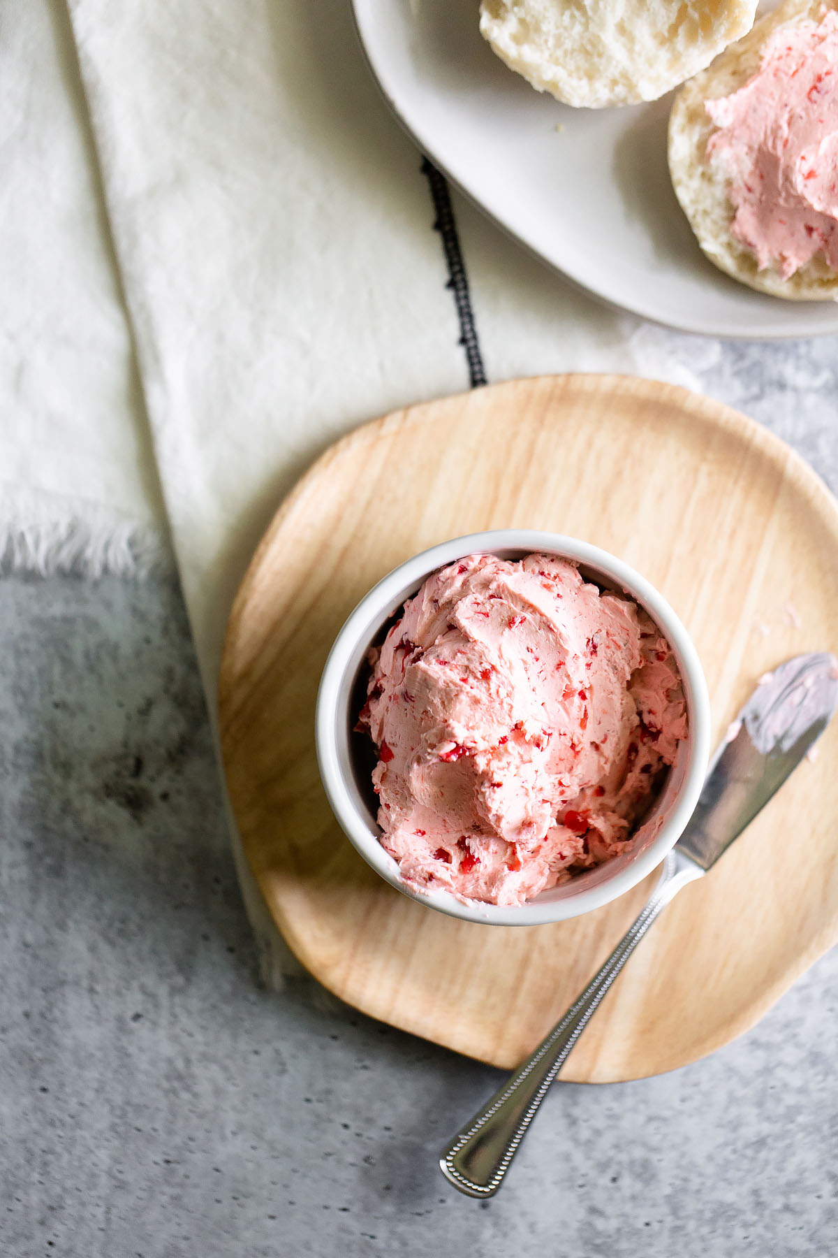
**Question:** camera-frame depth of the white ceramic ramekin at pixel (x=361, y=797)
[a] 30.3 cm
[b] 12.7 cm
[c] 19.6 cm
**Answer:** a

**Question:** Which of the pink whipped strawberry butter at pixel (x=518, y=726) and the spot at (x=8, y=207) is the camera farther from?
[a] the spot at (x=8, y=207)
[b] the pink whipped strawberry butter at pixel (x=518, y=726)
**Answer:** a

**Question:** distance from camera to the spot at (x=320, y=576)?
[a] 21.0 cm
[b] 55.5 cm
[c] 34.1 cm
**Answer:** c

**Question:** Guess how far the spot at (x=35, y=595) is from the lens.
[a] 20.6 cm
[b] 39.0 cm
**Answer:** b

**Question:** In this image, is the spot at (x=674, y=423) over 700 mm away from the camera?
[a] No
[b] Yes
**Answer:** a

